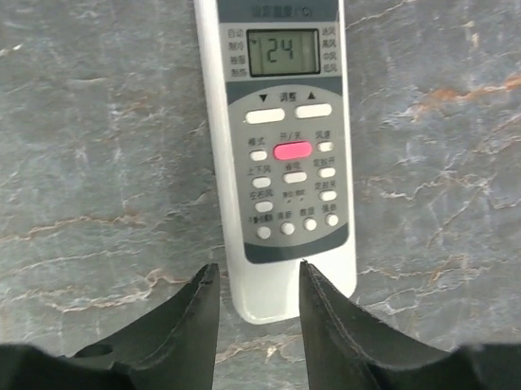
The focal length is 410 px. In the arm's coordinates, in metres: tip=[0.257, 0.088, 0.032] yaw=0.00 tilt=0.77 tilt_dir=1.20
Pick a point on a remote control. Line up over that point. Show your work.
Remote control: pixel (272, 40)
Spot straight below the gripper: (252, 266)
Gap right in the image ≈ 0.008 m
Gap up in the image ≈ 0.082 m
Image right, in the arm's axes = (cos(yaw), sin(yaw)) = (cos(0.00), sin(0.00)) = (1.000, 0.000)
Image up, in the arm's axes = (-sin(yaw), cos(yaw)) = (0.000, 1.000)
Move = gap right × image right + gap up × image up = 0.008 × (1.000, 0.000) + 0.082 × (0.000, 1.000) = (0.008, 0.082) m
New position = tip + move = (0.257, 0.088) + (0.008, 0.082) = (0.265, 0.170) m
Length of the move = √(0.008² + 0.082²) = 0.082 m
Lined up already (within 0.02 m)? 0.082 ≥ 0.02, so no
